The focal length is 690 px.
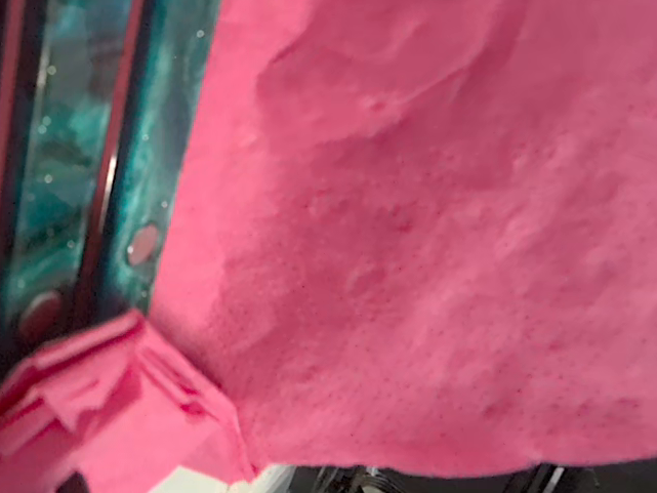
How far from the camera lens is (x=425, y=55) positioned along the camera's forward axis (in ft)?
0.343

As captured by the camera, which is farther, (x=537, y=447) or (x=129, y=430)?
(x=537, y=447)

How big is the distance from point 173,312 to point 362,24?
53 millimetres

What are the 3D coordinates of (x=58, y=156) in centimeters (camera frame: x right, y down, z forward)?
(-2.5, -0.8, 6.4)

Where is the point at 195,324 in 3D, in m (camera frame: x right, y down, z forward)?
(-0.023, 0.013, 0.128)

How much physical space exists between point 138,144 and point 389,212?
0.168 ft

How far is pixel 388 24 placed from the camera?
0.101m

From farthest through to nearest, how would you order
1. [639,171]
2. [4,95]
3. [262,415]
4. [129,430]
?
[262,415] > [639,171] > [129,430] > [4,95]

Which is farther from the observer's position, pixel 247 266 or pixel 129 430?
pixel 247 266

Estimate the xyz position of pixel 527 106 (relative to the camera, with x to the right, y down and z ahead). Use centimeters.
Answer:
(2.5, -1.9, 11.0)

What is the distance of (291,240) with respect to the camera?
12.5cm

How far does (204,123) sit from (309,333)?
0.155 feet

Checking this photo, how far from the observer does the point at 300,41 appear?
0.335ft

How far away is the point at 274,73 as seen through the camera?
4.10 inches

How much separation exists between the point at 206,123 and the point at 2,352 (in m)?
0.043

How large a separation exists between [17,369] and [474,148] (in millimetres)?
71

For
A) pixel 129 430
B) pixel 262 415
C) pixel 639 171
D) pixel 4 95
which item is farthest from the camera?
pixel 262 415

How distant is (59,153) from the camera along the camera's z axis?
0.064 meters

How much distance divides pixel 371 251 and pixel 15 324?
0.066m

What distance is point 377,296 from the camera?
0.130 m

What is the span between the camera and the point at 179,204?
10.5cm

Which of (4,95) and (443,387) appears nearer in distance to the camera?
(4,95)

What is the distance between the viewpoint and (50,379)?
0.258 feet
